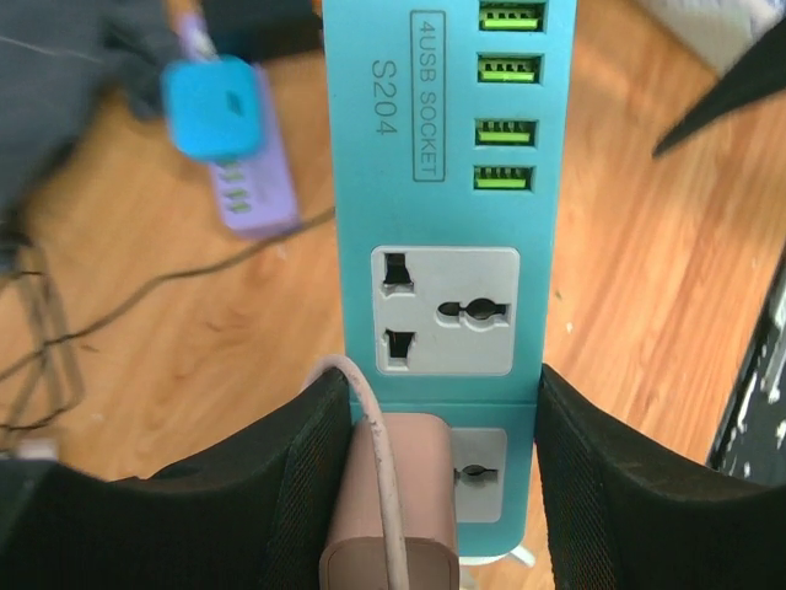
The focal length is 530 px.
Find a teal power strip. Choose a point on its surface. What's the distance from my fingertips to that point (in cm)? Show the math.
Where the fingertips would meet: at (446, 367), depth: about 14.9 cm
Teal power strip: at (448, 70), depth: about 10.2 cm
Forward = object depth - fingertip depth = 10.2 - 14.9 = -4.7 cm
Right of the fingertips: about 0.1 cm
Down from the fingertips: about -6.3 cm
Distance = sqrt(forward^2 + right^2 + down^2) = sqrt((-4.7)^2 + 0.1^2 + (-6.3)^2) = 7.9 cm
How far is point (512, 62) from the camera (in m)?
0.103
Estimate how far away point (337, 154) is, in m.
0.108
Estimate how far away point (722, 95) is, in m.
0.182
